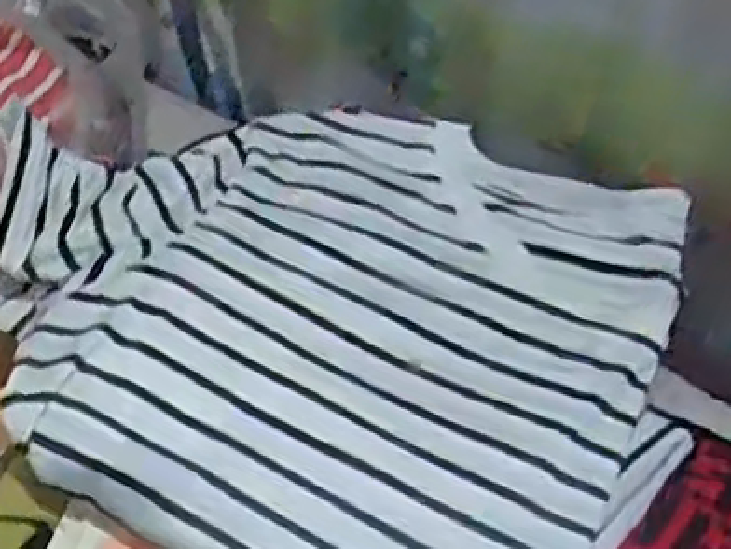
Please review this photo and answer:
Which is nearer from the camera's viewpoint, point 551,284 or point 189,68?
point 551,284

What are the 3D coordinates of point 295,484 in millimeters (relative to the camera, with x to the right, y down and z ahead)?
(-30, 89, 460)

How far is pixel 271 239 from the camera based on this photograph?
528 millimetres

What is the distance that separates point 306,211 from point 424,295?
7.2 cm

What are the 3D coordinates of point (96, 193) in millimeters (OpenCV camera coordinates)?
(-136, -42, 540)

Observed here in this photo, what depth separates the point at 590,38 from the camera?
0.66 m

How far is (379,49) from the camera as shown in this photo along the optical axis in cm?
73.8

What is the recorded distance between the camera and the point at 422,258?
1.802ft

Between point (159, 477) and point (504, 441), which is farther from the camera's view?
point (504, 441)

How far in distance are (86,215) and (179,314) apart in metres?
0.09

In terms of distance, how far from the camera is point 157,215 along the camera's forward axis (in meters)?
0.54

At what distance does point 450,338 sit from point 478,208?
84 millimetres

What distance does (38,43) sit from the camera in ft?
2.21

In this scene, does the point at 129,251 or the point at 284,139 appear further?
the point at 284,139

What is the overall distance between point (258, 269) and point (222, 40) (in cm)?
31.8

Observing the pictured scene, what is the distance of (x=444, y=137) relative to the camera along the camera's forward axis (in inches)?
23.87

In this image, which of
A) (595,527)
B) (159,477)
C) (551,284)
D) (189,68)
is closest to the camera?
(159,477)

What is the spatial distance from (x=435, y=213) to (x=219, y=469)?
0.19 m

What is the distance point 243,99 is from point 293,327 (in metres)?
0.35

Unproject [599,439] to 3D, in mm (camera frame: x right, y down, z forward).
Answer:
(103, 75, 516)

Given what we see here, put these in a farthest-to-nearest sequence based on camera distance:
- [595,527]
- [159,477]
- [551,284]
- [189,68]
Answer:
[189,68] > [551,284] > [595,527] > [159,477]

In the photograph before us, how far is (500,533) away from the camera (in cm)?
47.6

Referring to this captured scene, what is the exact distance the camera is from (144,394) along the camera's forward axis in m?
0.46
